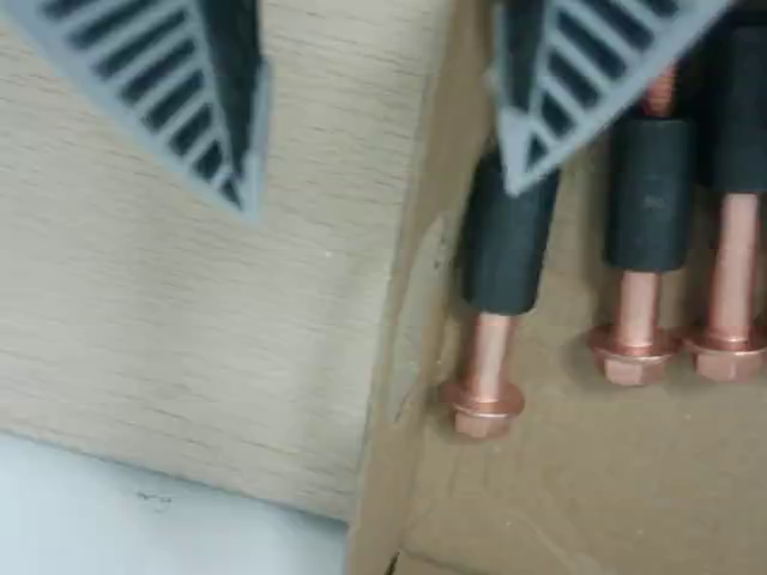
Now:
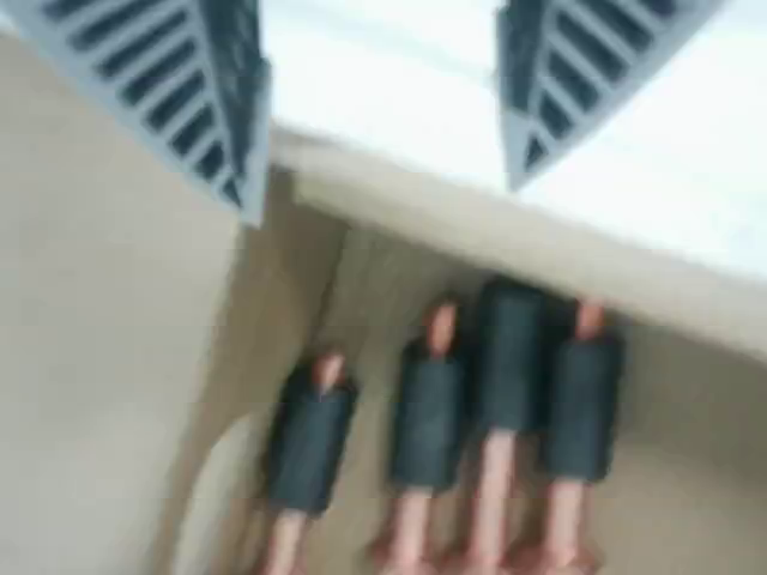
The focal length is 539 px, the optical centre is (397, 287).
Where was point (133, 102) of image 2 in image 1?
on the gripper
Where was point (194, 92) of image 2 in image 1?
on the gripper
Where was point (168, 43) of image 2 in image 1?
on the gripper
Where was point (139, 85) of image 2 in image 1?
on the gripper
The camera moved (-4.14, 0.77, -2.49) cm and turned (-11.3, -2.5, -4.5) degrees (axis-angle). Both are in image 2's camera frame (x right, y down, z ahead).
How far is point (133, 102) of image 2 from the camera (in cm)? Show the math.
Same point in image 1: it moves with the camera, so can't triangulate
Estimated depth ≈ 8.8 cm
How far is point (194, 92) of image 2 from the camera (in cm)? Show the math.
Same point in image 1: it moves with the camera, so can't triangulate
Estimated depth ≈ 9.1 cm
